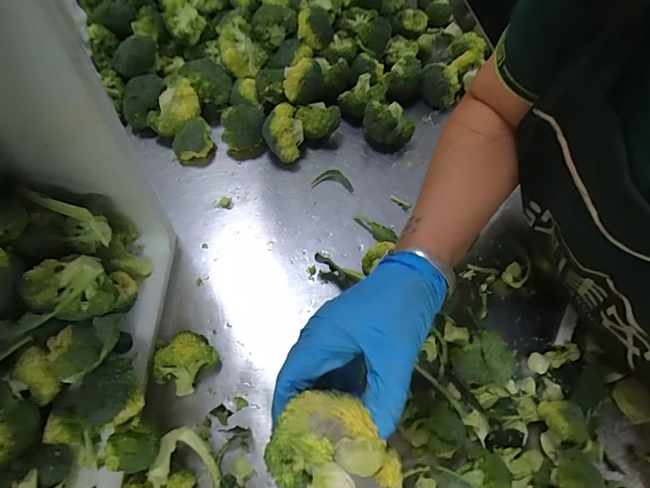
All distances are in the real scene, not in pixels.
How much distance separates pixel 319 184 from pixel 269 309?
0.182 meters

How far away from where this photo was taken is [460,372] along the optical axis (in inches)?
15.63

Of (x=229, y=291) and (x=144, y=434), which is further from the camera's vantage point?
(x=229, y=291)

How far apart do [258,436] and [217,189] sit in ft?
0.988

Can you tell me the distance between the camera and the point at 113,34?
55.9 centimetres

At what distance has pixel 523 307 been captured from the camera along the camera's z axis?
0.464m

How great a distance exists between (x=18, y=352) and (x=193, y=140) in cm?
29.5

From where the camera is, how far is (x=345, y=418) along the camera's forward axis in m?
0.202

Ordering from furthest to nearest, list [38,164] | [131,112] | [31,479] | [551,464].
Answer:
[131,112] → [551,464] → [38,164] → [31,479]

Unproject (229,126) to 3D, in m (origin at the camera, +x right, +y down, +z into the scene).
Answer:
(-0.124, -0.153, 0.518)

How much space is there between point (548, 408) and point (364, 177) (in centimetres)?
33.7

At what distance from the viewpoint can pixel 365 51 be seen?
609mm

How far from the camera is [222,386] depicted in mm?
410

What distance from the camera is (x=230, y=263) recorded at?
0.477m

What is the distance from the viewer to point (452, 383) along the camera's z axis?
41.1 cm

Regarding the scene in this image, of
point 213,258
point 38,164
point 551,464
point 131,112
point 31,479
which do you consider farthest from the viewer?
point 131,112

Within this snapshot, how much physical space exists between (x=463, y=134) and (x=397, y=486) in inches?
10.73

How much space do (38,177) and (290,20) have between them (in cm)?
39.5

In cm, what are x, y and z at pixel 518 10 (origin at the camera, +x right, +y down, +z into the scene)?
(15.0, -18.1, 30.8)

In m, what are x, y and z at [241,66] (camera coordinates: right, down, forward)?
(-0.116, -0.247, 0.551)

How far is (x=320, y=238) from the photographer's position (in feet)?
1.632

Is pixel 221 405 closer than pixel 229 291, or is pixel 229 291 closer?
pixel 221 405

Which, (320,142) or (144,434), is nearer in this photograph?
(144,434)
